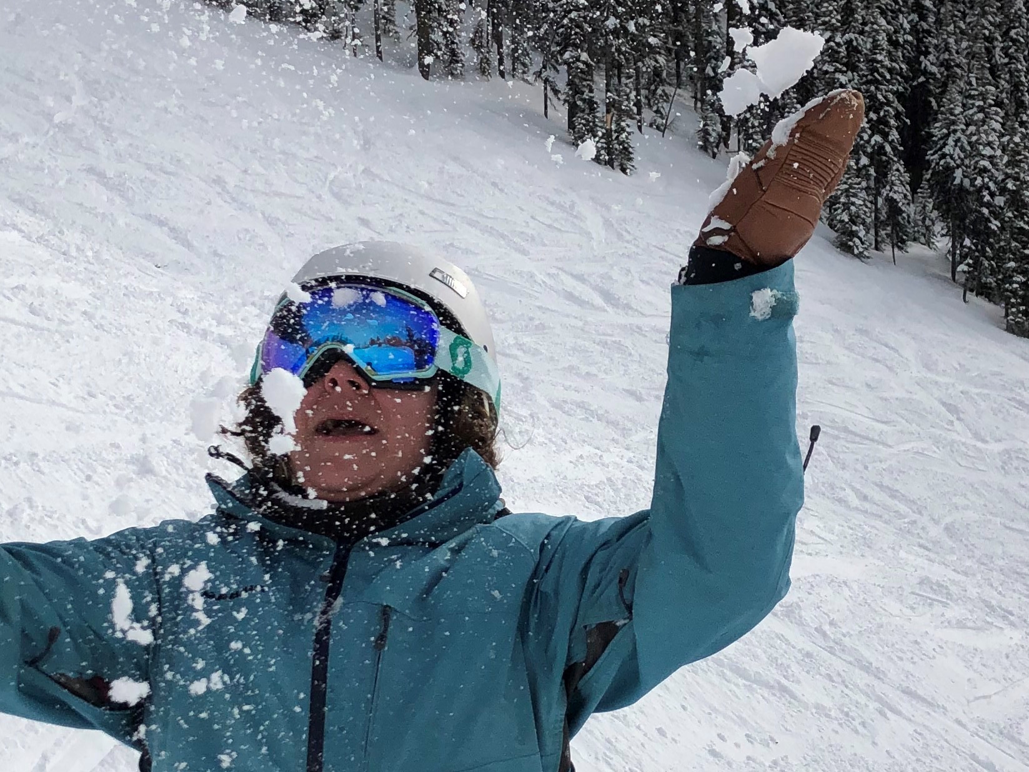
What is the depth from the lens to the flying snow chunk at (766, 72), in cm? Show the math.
Opposite edges: (718, 94), (825, 40)
Real span across the line of sight ≈ 22.3 cm
Span in the image = √((825 − 718)² + (94 − 40)²) = 120 px
Focal length ≈ 1500 px
Depth = focal length × real span / span in the image = 1500 × 22.3 / 120 = 278.8 cm
